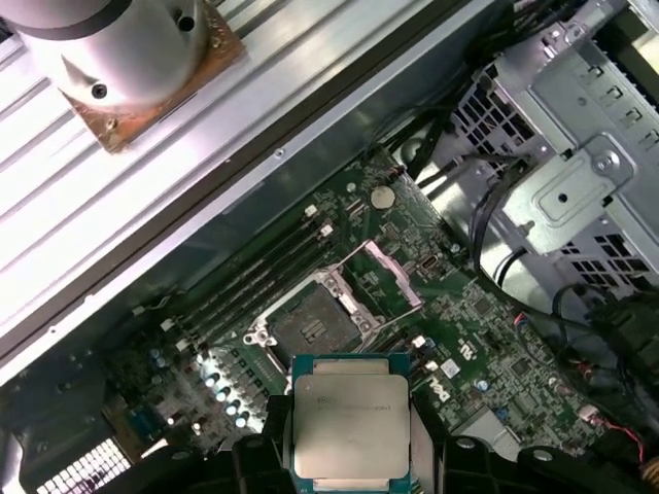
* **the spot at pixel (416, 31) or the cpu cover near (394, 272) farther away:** The cpu cover near (394, 272).
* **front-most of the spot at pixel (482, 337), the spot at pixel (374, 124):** The spot at pixel (374, 124).
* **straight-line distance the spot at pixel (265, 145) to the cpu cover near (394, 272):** 17 cm.
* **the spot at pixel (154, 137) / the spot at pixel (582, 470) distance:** 38 cm.
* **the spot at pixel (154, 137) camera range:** 37 cm.
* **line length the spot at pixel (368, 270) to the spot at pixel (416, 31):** 19 cm.
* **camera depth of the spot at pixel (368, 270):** 34 cm.
